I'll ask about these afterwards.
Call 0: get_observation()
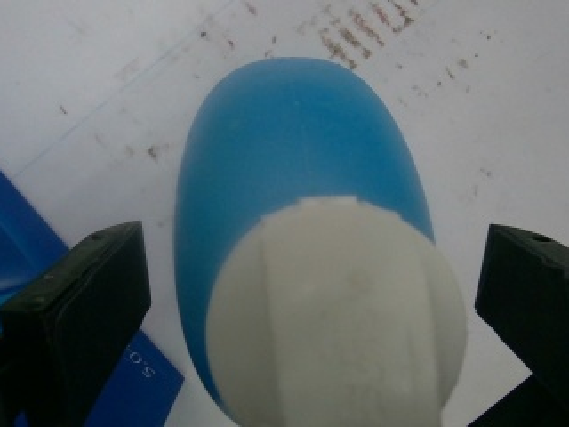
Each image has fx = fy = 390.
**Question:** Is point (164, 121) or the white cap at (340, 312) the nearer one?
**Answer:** The white cap at (340, 312)

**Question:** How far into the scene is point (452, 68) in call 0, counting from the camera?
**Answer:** 23.8 cm

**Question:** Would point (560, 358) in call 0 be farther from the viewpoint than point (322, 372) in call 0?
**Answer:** Yes

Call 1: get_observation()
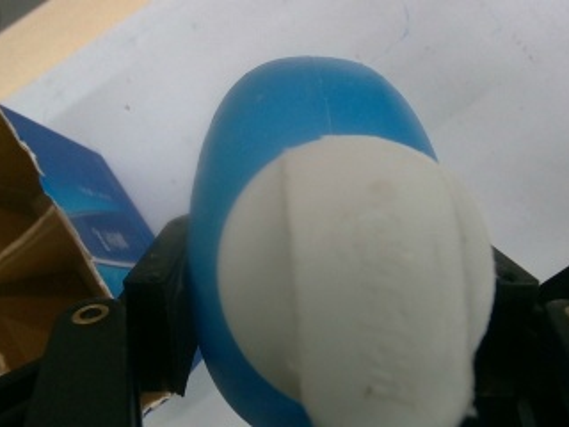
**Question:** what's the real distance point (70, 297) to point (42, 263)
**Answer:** 6.1 cm

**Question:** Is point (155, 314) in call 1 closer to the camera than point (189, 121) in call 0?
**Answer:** Yes

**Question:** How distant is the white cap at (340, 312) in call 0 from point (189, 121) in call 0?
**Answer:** 20.9 cm

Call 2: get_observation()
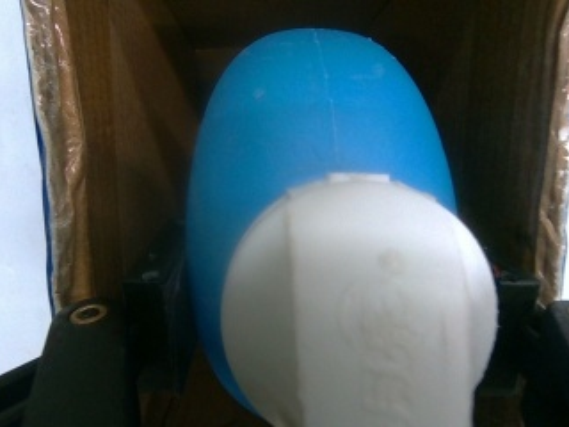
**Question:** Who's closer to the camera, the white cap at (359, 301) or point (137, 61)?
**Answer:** The white cap at (359, 301)

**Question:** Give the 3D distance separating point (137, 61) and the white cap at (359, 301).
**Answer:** 9.8 cm

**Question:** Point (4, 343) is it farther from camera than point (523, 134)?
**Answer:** Yes

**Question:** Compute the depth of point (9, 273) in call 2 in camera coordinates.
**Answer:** 24.2 cm

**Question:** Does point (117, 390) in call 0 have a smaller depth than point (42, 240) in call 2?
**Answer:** Yes

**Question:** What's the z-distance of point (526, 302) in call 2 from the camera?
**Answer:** 6.9 cm

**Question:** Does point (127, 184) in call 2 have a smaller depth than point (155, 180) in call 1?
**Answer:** Yes

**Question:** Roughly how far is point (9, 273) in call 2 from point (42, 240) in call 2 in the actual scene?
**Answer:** 3.1 cm

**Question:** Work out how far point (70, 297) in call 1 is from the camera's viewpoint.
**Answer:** 37.9 cm

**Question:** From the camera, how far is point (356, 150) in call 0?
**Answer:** 6.5 cm

